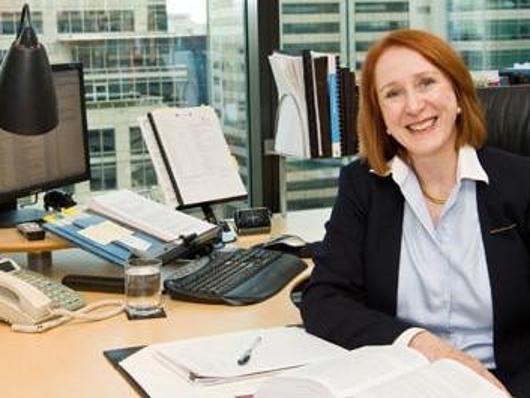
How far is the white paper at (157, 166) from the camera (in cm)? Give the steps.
Edges: (143, 115), (172, 207)
Physical size ≈ 22.0 cm
Size in the image = √((172 - 143)² + (207 - 115)²) = 96 px
Focal length ≈ 1520 px
Depth = focal length · physical size / size in the image = 1520 · 22.0 / 96 = 348.3 cm
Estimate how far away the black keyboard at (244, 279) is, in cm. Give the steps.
Edges: (164, 285), (306, 268)
Physical size ≈ 29.3 cm
Size in the image = √((306 - 164)² + (285 - 268)²) = 143 px
Depth = focal length · physical size / size in the image = 1520 · 29.3 / 143 = 311.4 cm
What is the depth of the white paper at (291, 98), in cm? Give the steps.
Edges: (285, 54), (293, 158)
Physical size ≈ 25.2 cm
Size in the image = √((293 - 285)² + (158 - 54)²) = 104 px
Depth = focal length · physical size / size in the image = 1520 · 25.2 / 104 = 368.3 cm
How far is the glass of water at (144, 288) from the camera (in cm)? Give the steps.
Edges: (141, 257), (143, 318)
Physical size ≈ 11.7 cm
Size in the image = √((143 - 141)² + (318 - 257)²) = 61 px
Depth = focal length · physical size / size in the image = 1520 · 11.7 / 61 = 291.5 cm
